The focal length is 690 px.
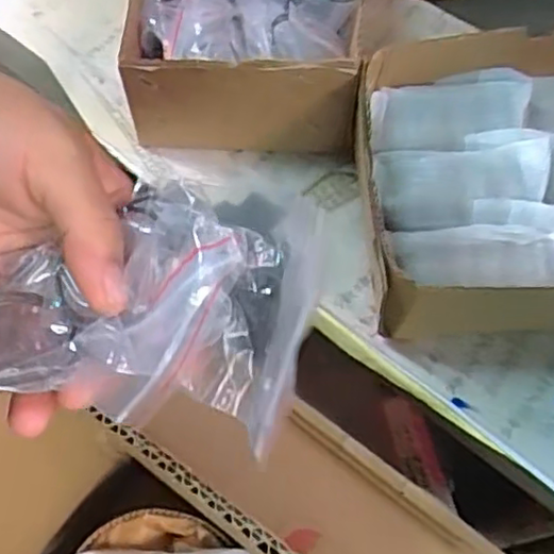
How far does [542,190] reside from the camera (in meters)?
0.415

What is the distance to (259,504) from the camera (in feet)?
1.785

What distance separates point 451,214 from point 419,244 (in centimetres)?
2.8

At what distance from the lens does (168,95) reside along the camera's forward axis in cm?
41.7

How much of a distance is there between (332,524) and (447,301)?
0.254 meters

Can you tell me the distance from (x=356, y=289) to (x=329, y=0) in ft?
0.596

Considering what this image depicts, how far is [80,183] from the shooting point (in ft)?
0.722

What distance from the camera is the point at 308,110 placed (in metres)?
0.427

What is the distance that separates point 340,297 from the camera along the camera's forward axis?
17.07 inches

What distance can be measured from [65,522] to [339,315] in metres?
0.217

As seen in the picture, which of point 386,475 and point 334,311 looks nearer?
point 334,311

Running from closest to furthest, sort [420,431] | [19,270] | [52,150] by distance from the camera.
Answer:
1. [52,150]
2. [19,270]
3. [420,431]

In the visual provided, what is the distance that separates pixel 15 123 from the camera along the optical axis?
0.221 meters

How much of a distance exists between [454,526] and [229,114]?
1.166 ft

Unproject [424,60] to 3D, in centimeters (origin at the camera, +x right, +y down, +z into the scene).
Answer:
(8.8, -13.1, 41.7)

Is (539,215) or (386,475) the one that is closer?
(539,215)

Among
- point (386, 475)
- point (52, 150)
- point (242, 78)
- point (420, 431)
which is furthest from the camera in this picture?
point (420, 431)

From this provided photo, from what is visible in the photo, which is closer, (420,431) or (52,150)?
(52,150)

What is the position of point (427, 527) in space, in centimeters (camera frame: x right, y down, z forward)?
(11.2, 18.7, 55.1)

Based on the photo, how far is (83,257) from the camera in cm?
21.8

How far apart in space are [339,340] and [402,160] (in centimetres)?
11.7

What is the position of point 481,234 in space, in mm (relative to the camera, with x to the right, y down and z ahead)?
(115, -25, 408)

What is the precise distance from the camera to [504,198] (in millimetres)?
415
